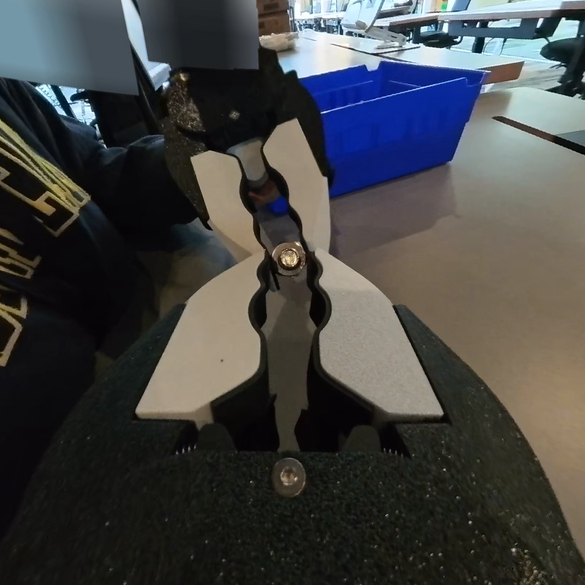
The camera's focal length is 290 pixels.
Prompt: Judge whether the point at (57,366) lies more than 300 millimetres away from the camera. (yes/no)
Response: no

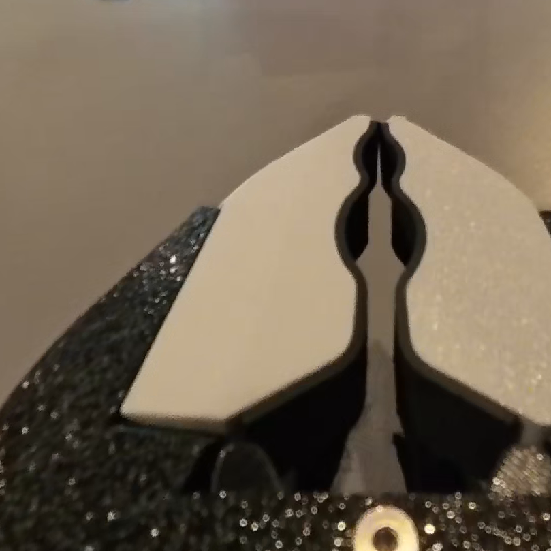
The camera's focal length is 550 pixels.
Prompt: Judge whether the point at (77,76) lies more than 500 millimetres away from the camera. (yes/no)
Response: no

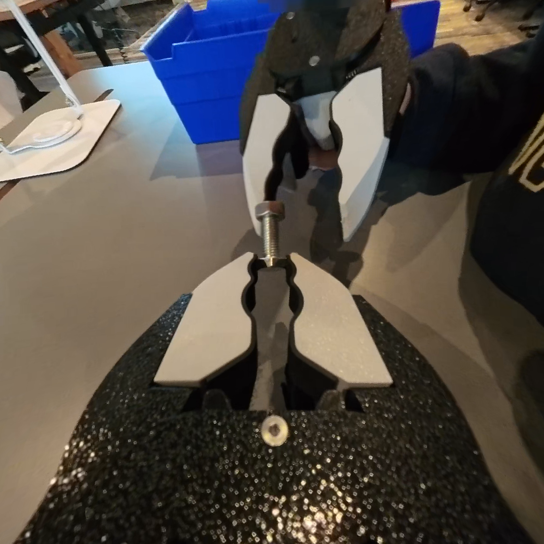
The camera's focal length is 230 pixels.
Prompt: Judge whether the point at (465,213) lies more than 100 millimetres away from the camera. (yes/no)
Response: yes

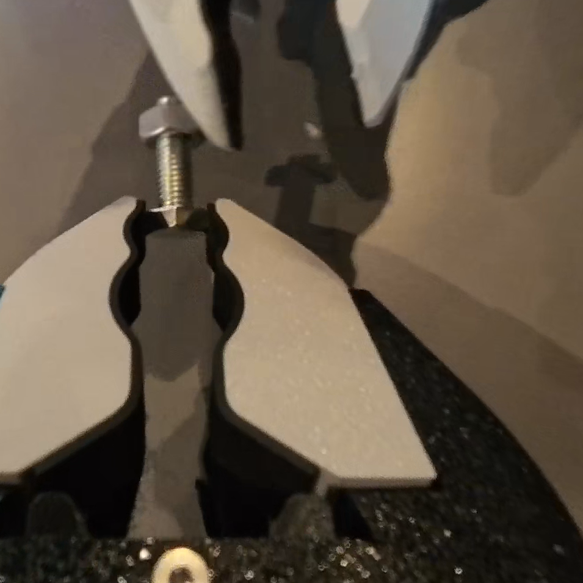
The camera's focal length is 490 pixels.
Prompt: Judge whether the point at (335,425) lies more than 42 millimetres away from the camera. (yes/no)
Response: yes

